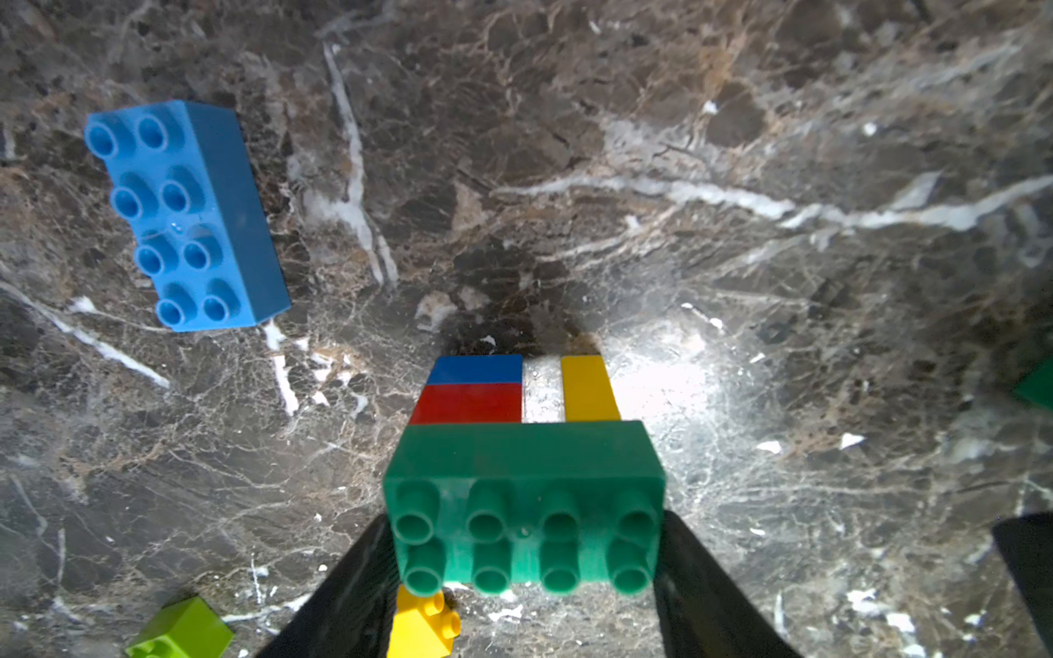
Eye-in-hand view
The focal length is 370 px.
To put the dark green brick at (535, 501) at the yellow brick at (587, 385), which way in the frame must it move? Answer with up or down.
up
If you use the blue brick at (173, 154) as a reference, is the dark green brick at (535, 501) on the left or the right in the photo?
right
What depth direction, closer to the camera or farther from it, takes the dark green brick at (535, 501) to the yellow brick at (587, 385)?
farther
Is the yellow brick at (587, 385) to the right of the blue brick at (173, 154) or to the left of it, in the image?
right
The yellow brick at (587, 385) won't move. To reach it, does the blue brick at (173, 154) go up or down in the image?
down
